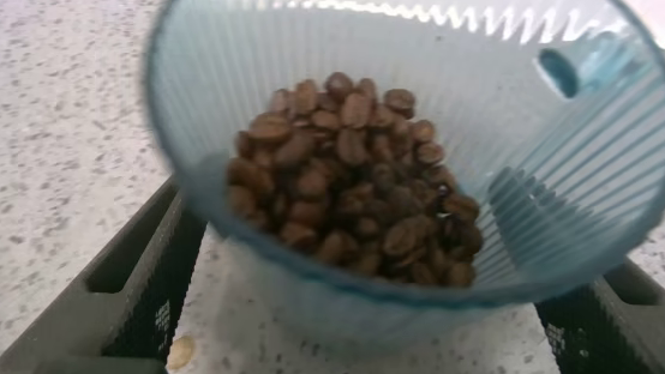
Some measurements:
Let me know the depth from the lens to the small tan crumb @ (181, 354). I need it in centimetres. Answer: I'd say 13.4 centimetres.
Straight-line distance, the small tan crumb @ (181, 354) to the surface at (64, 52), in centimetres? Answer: The distance is about 17.6 centimetres.
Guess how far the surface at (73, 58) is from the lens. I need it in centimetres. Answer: The depth is 20.4 centimetres.
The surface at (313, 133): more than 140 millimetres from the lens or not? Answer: No
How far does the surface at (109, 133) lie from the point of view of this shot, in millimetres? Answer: 181 millimetres from the camera.
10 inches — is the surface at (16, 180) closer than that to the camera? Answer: Yes
